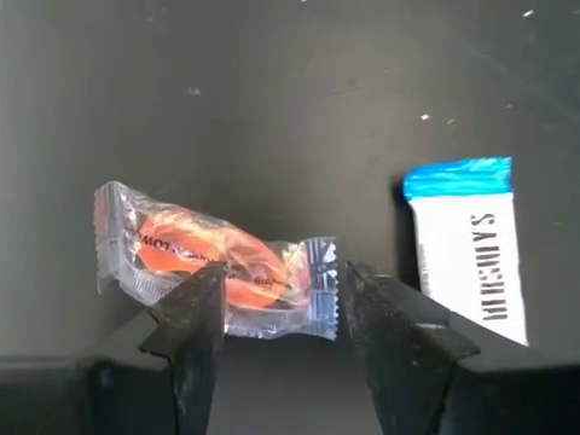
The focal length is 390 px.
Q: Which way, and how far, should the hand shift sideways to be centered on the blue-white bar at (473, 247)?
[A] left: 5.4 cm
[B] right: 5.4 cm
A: [B] right: 5.4 cm
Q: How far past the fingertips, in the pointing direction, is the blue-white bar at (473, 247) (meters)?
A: 0.006 m
